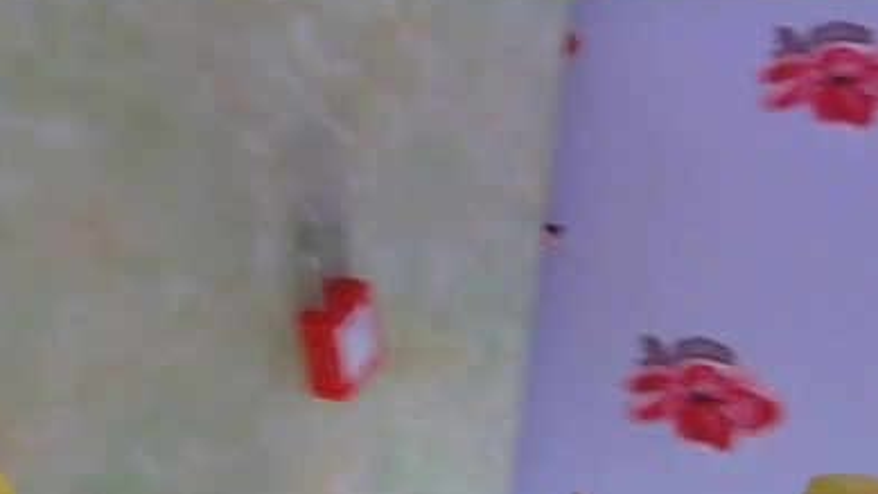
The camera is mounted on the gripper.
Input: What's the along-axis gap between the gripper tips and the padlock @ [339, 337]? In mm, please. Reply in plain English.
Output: Along where the gripper points, the separation between its tips and the padlock @ [339, 337] is 248 mm.
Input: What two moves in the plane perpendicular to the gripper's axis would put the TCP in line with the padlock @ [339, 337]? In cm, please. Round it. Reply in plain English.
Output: To line the gripper up with the padlock @ [339, 337] in its own frame, it should move 3 cm left and 18 cm down.
